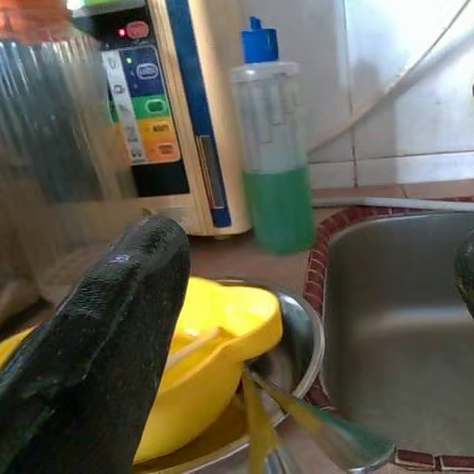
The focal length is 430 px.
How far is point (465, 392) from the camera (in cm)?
41.9
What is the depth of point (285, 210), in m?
0.378
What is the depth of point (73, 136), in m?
0.314
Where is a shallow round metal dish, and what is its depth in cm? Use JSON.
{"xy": [302, 351], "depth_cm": 23.8}
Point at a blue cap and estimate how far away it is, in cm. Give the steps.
Position in the image: (260, 45)
Edge pixels: (256, 19), (262, 61)
Size in the image = sqrt((262 - 256)**2 + (61 - 19)**2) = 42 px
Physical size ~ 3.4 cm
Distance = focal length * physical size / size in the image = 430 * 3.4 / 42 = 34.8 cm
